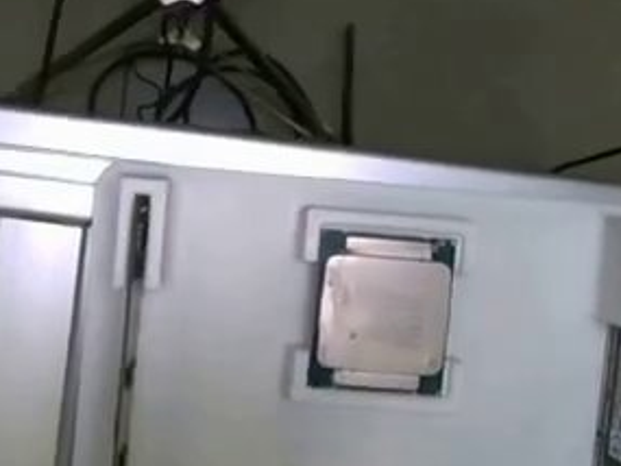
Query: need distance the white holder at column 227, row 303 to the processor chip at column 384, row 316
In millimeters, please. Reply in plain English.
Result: Taking depth into account, the white holder at column 227, row 303 and the processor chip at column 384, row 316 are 52 millimeters apart.
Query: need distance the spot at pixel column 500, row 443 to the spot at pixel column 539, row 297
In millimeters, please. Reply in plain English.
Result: Taking depth into account, the spot at pixel column 500, row 443 and the spot at pixel column 539, row 297 are 52 millimeters apart.
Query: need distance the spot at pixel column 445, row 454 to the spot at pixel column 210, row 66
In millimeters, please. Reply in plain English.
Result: Taking depth into account, the spot at pixel column 445, row 454 and the spot at pixel column 210, row 66 are 852 millimeters apart.
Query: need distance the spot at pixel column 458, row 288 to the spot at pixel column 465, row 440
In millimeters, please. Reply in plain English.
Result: Taking depth into account, the spot at pixel column 458, row 288 and the spot at pixel column 465, row 440 are 53 millimeters apart.
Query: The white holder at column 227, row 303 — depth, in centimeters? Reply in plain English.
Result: In this image, the depth of the white holder at column 227, row 303 is roughly 29.4 centimeters.
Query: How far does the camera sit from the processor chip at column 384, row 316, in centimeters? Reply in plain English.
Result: The processor chip at column 384, row 316 lies at roughly 28.9 centimeters from the camera.
